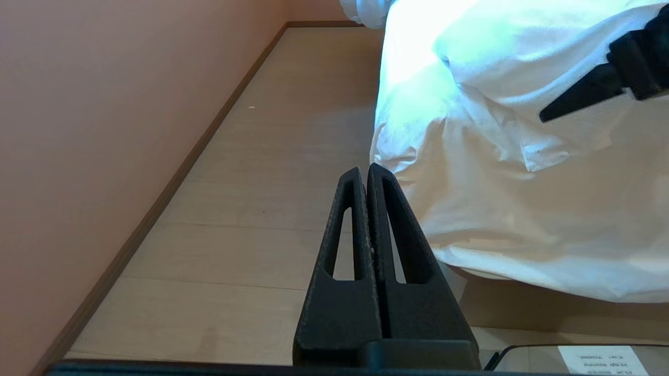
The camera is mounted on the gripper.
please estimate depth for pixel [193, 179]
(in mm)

1127mm

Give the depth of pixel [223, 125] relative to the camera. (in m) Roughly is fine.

1.33m

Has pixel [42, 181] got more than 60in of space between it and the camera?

No

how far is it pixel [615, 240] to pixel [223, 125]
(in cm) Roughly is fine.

124cm

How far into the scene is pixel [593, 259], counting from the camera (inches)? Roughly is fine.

19in

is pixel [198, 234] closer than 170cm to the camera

Yes

